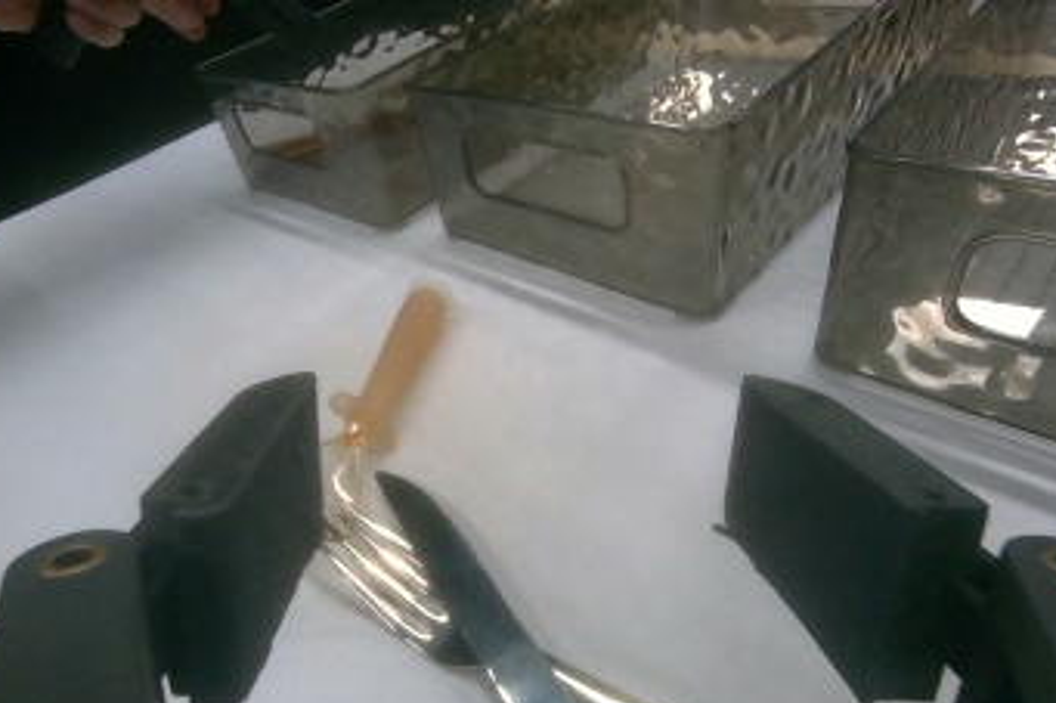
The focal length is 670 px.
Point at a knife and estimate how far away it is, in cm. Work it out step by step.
Pixel: (515, 664)
Edges: (459, 624), (501, 597)
Size in the image = √((501 − 459)² + (624 − 597)²) = 50 px
True size ≈ 1.3 cm
Distance = focal length × true size ÷ size in the image = 670 × 1.3 ÷ 50 = 17.4 cm
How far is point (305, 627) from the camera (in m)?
0.195
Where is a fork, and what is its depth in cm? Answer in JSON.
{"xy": [366, 549], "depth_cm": 21.0}
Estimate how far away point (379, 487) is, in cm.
22.8
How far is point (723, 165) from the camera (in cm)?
21.4
